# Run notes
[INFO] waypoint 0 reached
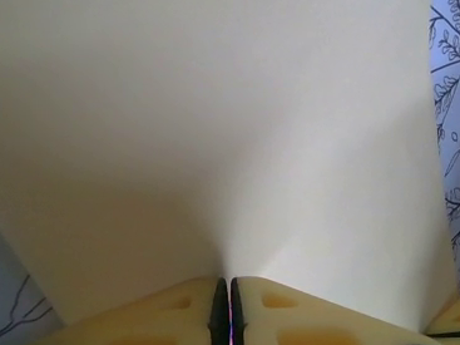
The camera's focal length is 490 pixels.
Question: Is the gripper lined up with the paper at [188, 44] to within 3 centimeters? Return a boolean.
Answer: False

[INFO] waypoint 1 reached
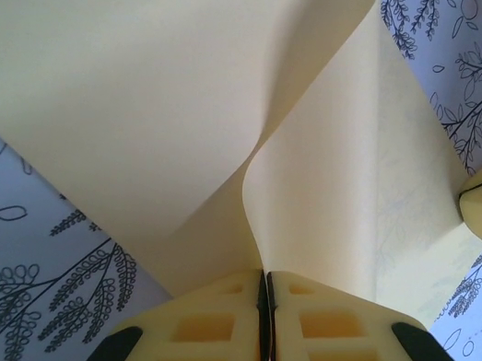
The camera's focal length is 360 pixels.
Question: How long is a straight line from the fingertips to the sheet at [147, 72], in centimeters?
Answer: 6.1

